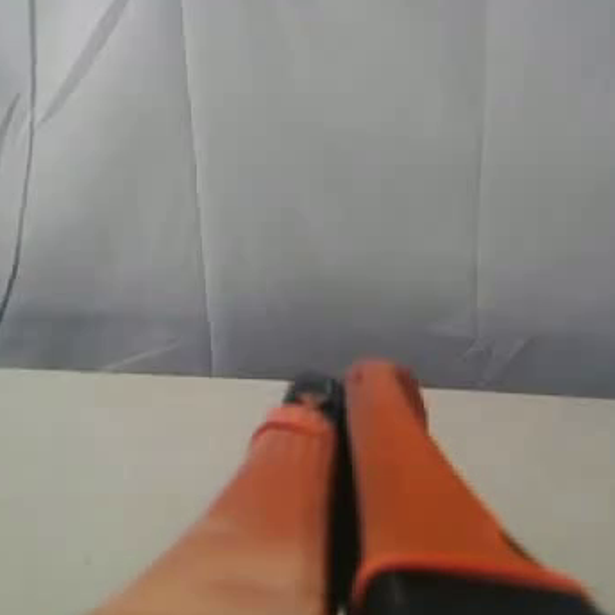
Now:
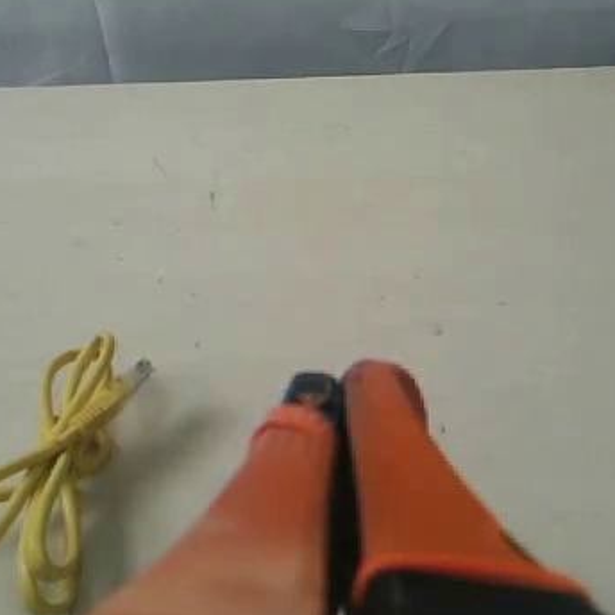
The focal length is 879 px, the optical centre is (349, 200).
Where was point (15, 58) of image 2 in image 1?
[125, 333]
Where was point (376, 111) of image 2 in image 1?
[458, 439]
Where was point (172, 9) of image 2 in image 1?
[273, 303]
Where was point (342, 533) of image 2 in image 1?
on the gripper
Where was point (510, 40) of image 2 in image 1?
[591, 358]
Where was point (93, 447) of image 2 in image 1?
out of view
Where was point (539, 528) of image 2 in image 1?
out of view
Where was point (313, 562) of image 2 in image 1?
on the gripper
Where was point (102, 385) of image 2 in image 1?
out of view
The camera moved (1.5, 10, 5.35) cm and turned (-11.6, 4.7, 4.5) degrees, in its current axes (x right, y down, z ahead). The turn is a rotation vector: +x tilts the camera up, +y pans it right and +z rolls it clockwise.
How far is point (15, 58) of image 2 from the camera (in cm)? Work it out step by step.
In image 1: (125, 333)
Lens distortion: small
Without the rotation = (125, 333) rotated by (11.6, -4.7, -4.5) degrees = (54, 175)
Parallax in y = 175 - 58 = 117 px
Pixels from centre = 175 - 200 = -25 px
Depth = (focal length * move down - pixels from centre * move ahead) / parallax = (879 * 10 - (-25) * 5.35) / 117 = (8790 - (-133.75)) / 117 = 8923.75 / 117 = 76.3 cm
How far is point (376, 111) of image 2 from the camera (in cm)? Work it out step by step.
In image 1: (458, 439)
Lens distortion: small
Without the rotation = (458, 439) rotated by (11.6, -4.7, -4.5) degrees = (394, 248)
Parallax in y = 248 - 111 = 137 px
Pixels from centre = 248 - 200 = 48 px
Depth = (focal length * move down - pixels from centre * move ahead) / parallax = (879 * 10 - 48 * 5.35) / 137 = (8790 - 256.8) / 137 = 8533.2 / 137 = 62.3 cm
